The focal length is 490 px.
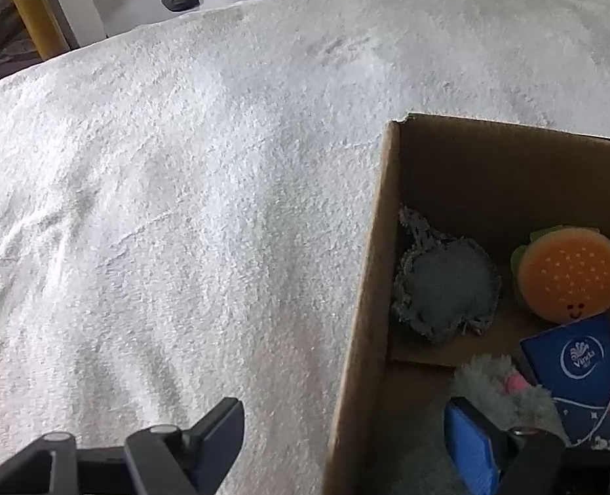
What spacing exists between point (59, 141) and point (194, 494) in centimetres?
46.7

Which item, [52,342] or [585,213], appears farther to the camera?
[52,342]

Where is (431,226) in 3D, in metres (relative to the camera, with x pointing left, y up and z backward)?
(-0.060, 0.010, -0.227)

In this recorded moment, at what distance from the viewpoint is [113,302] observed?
0.293 metres

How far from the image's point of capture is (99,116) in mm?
455

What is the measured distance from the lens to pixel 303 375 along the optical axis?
0.768 ft

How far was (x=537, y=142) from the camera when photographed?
181mm

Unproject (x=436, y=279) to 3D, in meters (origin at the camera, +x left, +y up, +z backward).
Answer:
(-0.058, -0.014, -0.209)

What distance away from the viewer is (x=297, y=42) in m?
0.466

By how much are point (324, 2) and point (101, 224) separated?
35.9 centimetres

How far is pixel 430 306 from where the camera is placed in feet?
0.675

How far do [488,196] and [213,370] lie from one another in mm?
161

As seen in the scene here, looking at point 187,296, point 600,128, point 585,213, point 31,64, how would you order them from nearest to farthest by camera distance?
point 585,213 → point 187,296 → point 600,128 → point 31,64

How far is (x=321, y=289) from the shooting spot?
266 mm

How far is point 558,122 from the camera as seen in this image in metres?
0.331

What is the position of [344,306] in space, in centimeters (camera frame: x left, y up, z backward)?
(-2.1, -3.1, -25.7)

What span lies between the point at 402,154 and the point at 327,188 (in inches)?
4.71

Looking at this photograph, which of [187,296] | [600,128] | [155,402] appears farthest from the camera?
[600,128]

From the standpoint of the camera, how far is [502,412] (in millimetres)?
138

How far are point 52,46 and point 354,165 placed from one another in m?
0.940

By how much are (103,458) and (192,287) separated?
0.663 ft

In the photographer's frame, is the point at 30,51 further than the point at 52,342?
Yes

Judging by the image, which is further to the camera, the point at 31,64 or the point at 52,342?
the point at 31,64
